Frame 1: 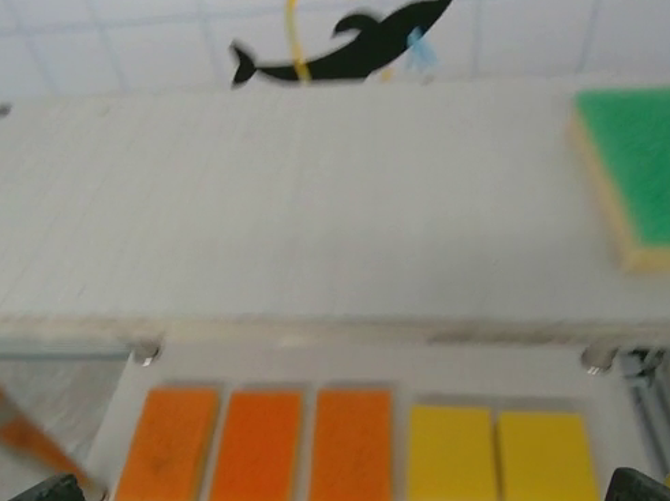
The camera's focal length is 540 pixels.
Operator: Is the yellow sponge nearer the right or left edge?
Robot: right
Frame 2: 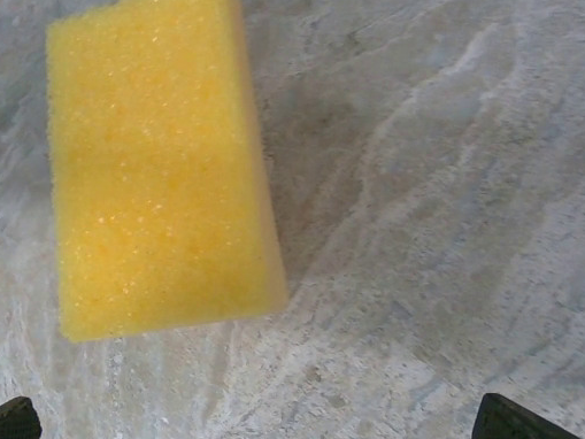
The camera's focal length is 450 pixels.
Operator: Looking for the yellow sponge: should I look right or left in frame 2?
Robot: left
